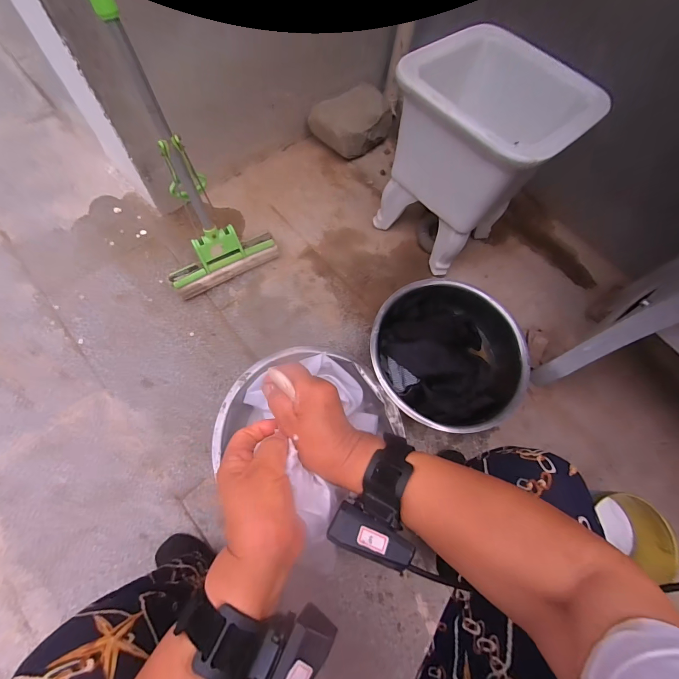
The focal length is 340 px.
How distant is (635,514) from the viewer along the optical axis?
1.985 feet

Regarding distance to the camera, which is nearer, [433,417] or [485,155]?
[485,155]

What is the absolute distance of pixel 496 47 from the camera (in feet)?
2.315

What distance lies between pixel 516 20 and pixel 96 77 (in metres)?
0.906

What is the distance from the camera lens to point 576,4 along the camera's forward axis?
2.342 feet

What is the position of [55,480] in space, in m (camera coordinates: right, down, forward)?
(-0.562, 0.280, 0.669)

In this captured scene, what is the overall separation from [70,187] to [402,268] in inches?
37.42

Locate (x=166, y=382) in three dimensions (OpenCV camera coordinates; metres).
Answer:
(-0.390, 0.096, 0.763)

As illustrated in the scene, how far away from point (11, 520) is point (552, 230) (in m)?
1.486

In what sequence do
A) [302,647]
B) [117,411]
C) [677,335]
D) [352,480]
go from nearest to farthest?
[302,647], [352,480], [677,335], [117,411]

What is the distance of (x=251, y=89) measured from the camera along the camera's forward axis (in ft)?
2.895

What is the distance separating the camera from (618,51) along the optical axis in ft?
2.494

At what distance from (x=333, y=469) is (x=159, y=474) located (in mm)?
563

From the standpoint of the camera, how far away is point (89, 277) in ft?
2.766

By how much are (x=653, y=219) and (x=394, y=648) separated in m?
1.060

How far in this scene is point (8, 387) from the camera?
0.733 m

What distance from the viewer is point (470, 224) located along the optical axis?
0.745 metres

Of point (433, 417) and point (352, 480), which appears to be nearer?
point (352, 480)

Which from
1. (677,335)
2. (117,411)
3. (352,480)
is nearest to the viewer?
(352,480)

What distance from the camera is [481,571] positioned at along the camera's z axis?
0.803 feet

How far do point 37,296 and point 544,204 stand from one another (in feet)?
4.587

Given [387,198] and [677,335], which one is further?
[387,198]

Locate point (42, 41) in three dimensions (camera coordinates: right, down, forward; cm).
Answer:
(-64.0, -64.2, 72.7)
